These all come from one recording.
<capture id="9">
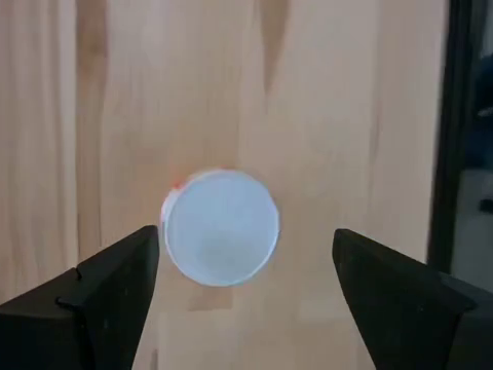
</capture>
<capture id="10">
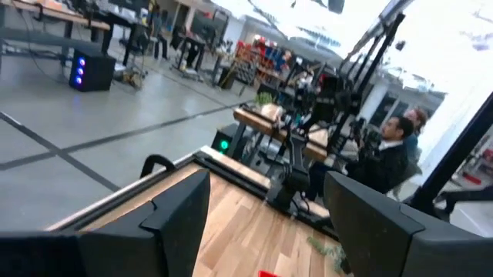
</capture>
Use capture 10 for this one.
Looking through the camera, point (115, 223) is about 2.4 inches away.
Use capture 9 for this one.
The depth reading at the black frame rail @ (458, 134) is 9.6 inches.
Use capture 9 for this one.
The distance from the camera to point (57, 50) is 6.5 inches.
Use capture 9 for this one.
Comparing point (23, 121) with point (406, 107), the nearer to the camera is point (23, 121).
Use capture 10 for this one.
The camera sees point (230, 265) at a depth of 23.0 inches.
